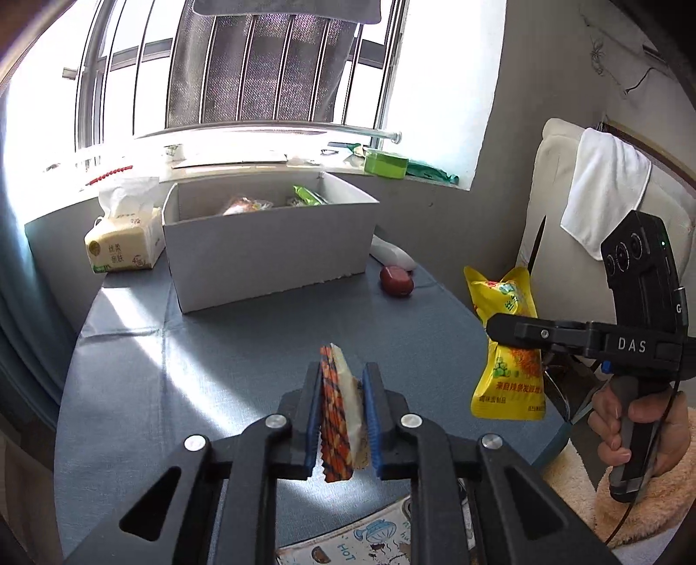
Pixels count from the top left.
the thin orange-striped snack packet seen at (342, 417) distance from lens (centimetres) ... 10
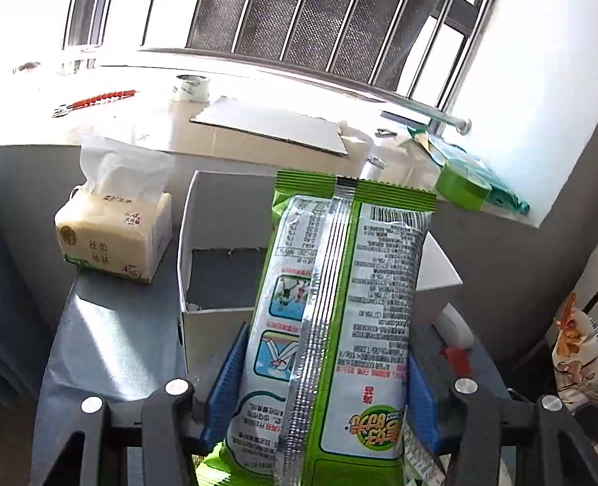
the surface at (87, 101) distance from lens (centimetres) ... 45
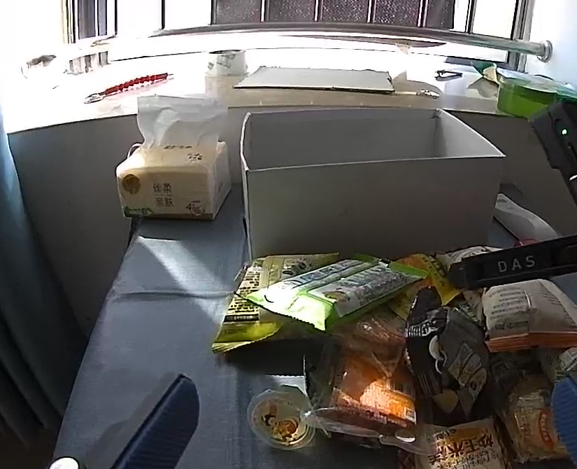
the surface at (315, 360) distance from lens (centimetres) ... 30
